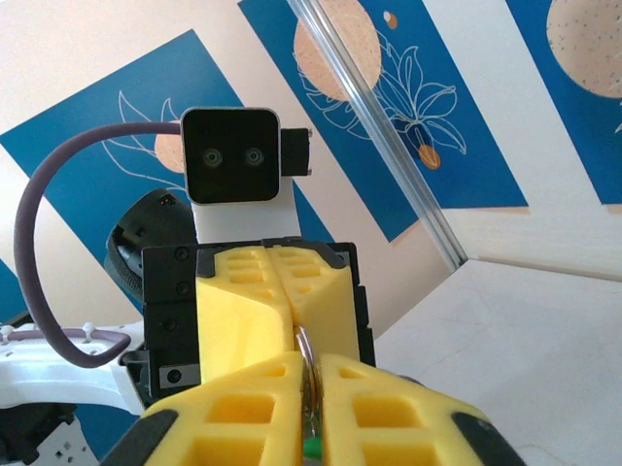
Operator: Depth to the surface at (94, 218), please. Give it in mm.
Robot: Estimated at 723 mm.
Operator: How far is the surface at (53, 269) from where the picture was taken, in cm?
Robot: Around 70.6 cm.
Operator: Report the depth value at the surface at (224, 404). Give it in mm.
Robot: 70 mm from the camera.
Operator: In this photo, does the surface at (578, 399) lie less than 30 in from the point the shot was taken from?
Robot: Yes
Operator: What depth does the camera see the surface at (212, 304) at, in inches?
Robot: Estimated at 4.3 in.
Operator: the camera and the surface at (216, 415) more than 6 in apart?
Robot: No
